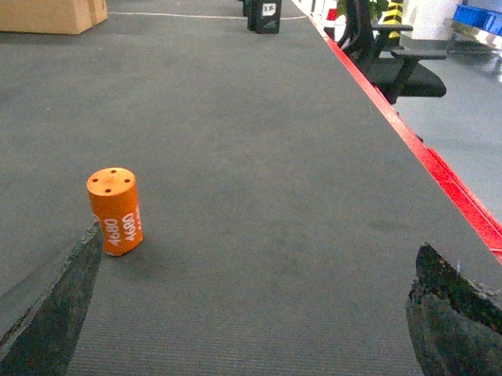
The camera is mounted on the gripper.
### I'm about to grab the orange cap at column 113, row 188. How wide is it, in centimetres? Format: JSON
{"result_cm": 4.0}

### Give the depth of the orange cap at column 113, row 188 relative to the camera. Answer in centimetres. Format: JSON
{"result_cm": 35.0}

